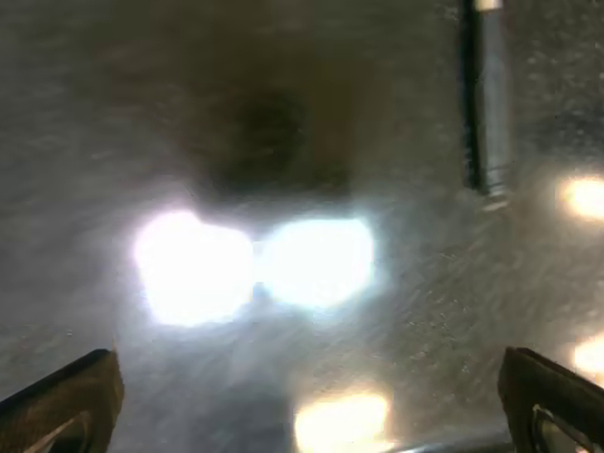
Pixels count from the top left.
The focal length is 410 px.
**Question:** Find the depth of the spot at pixel (6, 68). (Unit: inches) No need to be exact. Use a full sentence.
**Answer:** By my estimate, the spot at pixel (6, 68) is 7 in from the camera.

**Question:** In this picture, how far from the camera is the spot at pixel (117, 301) (inches)? No need to be exact. Use a full sentence.
**Answer:** The spot at pixel (117, 301) has a depth from the camera of 8 in.

**Question:** Which lies at the greater depth: the spot at pixel (555, 376) or the spot at pixel (438, 329)? Use a full sentence.
**Answer:** Between the spot at pixel (555, 376) and the spot at pixel (438, 329), the object deeper in the scene is the spot at pixel (438, 329).

**Question:** So how far away from us is the spot at pixel (357, 206) in this picture (inches)? No need to be exact. Use a full sentence.
**Answer:** The distance from the camera to the spot at pixel (357, 206) is 8 in.

**Question:** Give me the depth of the spot at pixel (88, 175). (Unit: inches) No need to be exact. Use a full sentence.
**Answer:** The range from the camera to the spot at pixel (88, 175) is 7 in.

